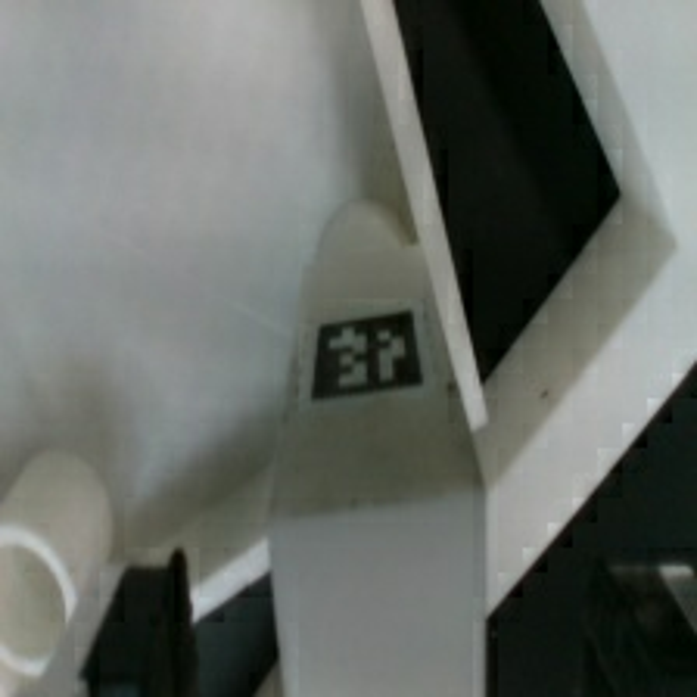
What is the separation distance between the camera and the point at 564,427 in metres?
0.14

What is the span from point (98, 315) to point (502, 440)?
0.13 meters

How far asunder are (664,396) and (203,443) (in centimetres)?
14.2

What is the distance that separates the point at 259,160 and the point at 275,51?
0.02 m

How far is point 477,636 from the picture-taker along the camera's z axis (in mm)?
73

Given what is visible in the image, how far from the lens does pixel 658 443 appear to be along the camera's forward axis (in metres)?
0.17

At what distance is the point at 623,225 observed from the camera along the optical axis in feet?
0.48

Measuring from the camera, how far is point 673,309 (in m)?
0.13

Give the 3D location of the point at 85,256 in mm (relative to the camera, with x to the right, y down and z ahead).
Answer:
(-83, -15, 153)

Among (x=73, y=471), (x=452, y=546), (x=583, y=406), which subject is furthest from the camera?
(x=73, y=471)

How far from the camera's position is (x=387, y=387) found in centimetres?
8.7

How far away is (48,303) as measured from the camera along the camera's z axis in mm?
156

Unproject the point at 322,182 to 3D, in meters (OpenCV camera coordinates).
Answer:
(-0.010, -0.028, 0.149)

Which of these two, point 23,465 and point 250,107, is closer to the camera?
point 250,107

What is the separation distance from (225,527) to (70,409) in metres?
0.06

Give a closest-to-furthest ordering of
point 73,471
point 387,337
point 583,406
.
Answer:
1. point 387,337
2. point 583,406
3. point 73,471

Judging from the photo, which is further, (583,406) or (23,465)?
(23,465)

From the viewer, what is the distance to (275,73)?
142mm

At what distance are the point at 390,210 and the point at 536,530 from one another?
71 mm

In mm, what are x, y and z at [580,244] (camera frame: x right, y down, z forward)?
(72, -18, 156)

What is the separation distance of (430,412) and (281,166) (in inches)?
3.32

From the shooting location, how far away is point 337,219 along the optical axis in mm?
151

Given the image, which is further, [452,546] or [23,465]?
[23,465]
